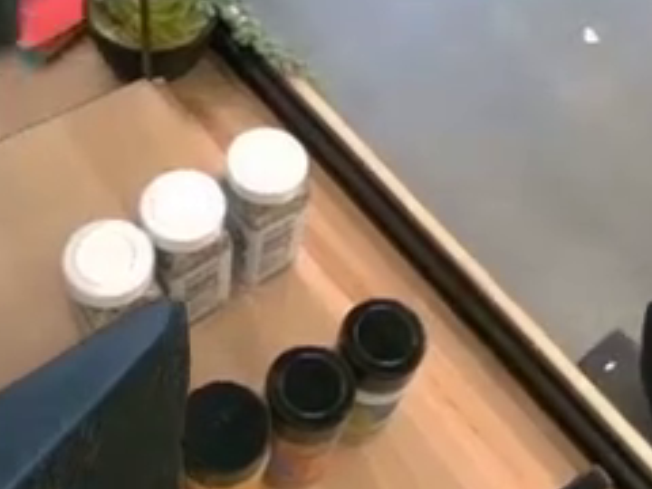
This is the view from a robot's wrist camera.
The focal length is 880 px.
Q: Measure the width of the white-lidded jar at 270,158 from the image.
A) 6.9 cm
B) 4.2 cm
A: B
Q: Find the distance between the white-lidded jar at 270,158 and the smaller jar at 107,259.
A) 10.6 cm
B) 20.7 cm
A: A
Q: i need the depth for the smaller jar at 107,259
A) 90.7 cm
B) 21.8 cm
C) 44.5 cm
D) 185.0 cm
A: C
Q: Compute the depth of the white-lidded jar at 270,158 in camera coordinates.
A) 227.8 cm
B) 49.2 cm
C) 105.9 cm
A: B
